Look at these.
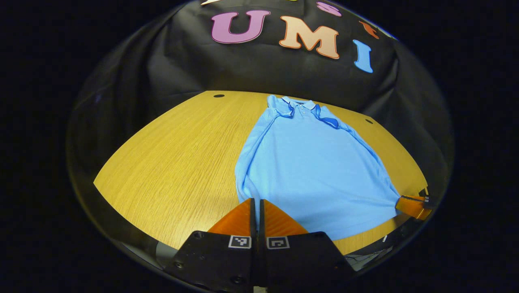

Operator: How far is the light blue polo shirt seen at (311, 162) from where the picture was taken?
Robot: 0.24 metres
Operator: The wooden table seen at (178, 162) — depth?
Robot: 0.21 metres
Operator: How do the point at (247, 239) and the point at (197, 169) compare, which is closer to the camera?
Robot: The point at (247, 239)
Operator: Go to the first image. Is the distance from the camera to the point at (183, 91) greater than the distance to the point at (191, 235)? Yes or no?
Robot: Yes
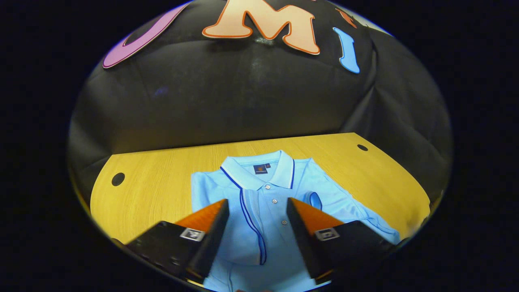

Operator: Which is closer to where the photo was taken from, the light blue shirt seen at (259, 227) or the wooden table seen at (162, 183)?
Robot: The light blue shirt
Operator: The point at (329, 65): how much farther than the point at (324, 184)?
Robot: 0.06 metres
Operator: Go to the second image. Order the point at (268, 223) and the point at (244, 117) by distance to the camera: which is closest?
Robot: The point at (268, 223)
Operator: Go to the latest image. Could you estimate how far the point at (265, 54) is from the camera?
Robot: 0.23 metres
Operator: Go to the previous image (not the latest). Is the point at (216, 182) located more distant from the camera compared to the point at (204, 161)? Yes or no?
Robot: No
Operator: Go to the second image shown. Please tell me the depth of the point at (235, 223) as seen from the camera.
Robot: 0.15 metres
